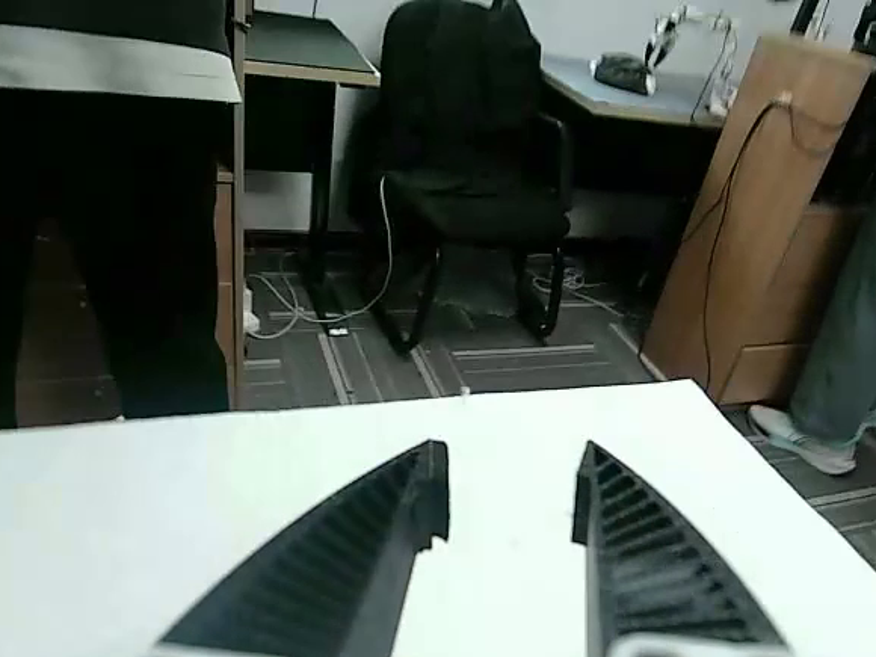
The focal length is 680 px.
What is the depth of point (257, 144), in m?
1.713
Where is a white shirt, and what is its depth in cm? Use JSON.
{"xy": [38, 59], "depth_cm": 61.2}
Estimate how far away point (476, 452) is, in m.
0.505
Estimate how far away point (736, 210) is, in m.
1.658
